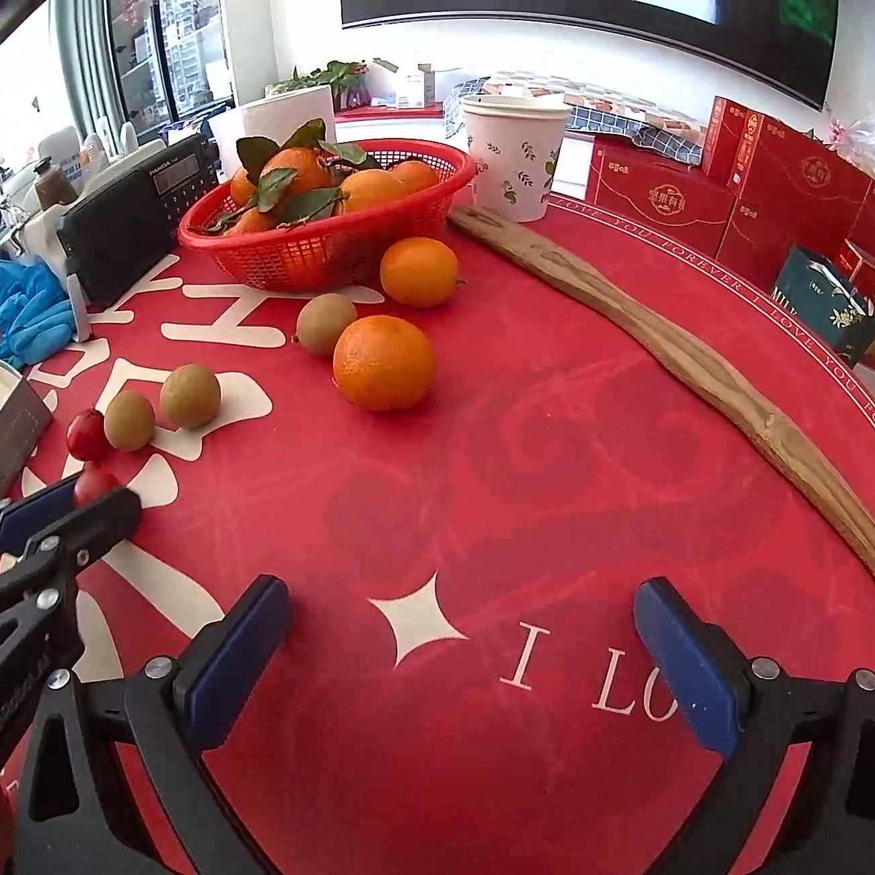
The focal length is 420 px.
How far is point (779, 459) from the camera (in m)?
0.13
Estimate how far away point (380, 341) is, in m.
0.13
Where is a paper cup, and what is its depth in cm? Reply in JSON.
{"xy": [515, 134], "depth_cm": 18.8}
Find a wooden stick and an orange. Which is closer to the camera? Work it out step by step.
Wooden stick: pixel (683, 353), depth ≈ 16.2 cm
Orange: pixel (383, 359), depth ≈ 12.9 cm
Comparison: 12.9 < 16.2
Closer to the camera: orange
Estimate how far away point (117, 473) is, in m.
0.14
